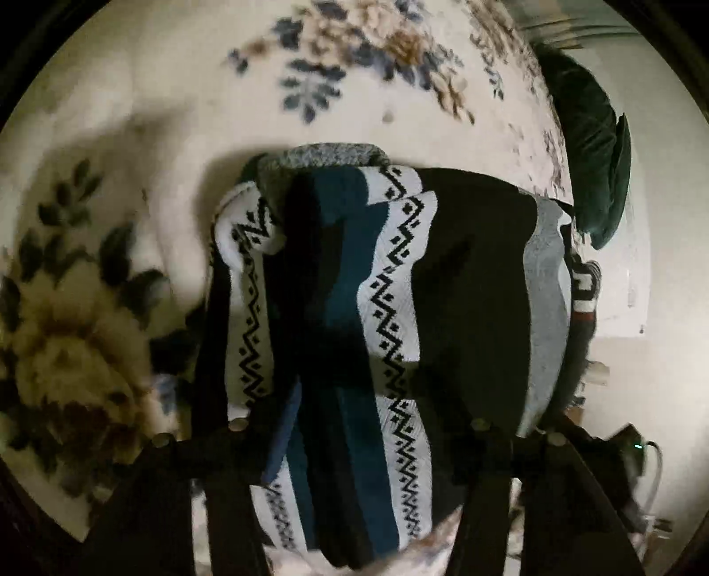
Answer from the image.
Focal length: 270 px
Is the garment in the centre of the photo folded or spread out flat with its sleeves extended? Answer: Folded
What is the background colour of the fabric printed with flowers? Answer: Cream
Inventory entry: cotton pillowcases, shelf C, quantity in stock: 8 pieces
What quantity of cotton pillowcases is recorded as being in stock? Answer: 8 pieces
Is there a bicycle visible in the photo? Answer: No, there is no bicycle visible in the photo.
What's the range from the camera to the striped sweater at (390, 310), in meters? Digits only. Answer: 0.116
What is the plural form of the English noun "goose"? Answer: Geese
